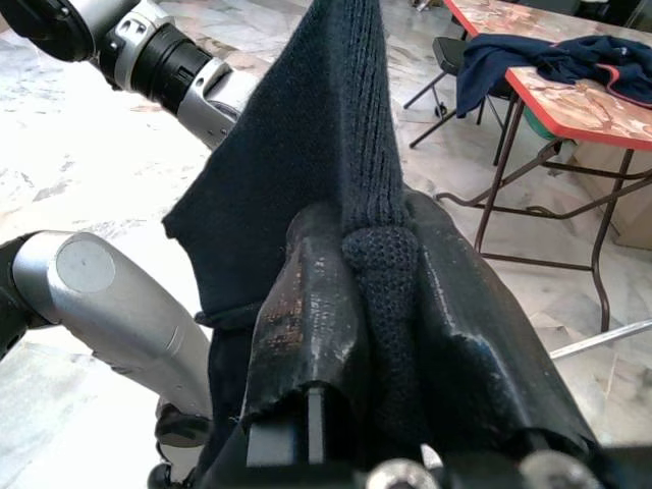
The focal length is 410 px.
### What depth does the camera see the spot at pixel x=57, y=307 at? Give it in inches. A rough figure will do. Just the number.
14

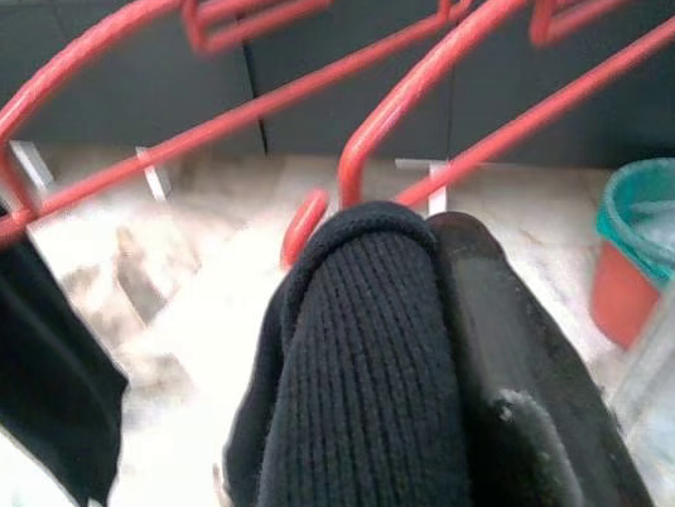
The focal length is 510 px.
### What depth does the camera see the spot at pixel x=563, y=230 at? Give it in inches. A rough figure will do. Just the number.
43

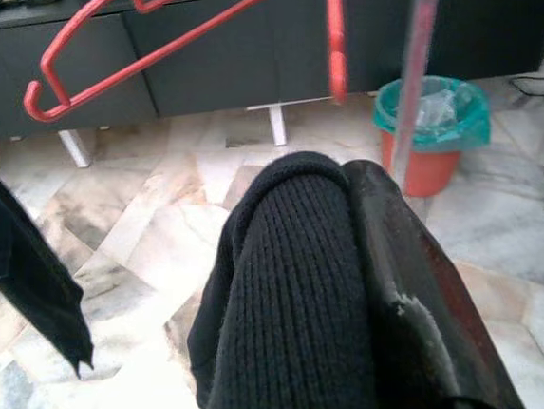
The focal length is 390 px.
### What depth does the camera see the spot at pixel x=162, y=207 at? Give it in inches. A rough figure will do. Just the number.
46

